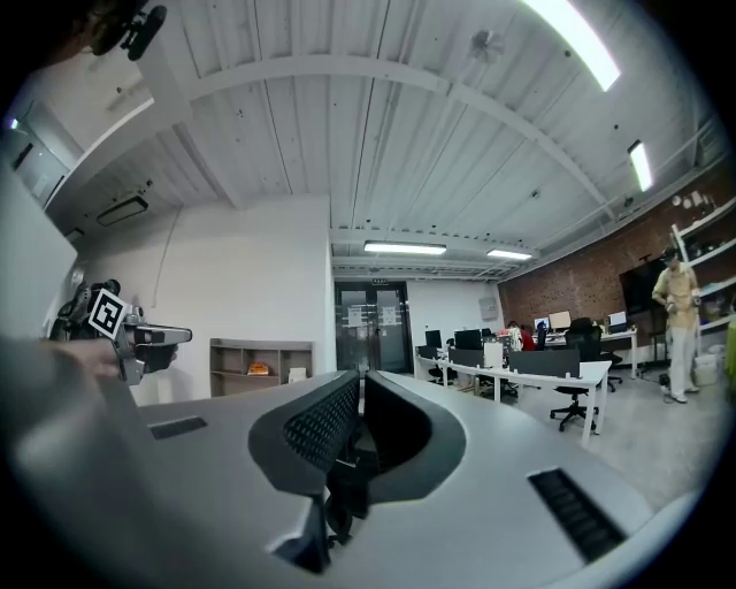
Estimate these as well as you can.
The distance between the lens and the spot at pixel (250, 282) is 1.42 m.
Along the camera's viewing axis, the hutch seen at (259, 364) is 1.20 m out.
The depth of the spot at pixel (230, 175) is 1.25 m.
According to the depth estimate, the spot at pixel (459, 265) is 3.64 m from the camera.
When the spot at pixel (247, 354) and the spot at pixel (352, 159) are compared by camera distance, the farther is the spot at pixel (352, 159).
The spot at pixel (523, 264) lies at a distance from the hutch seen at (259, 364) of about 5.65 m.
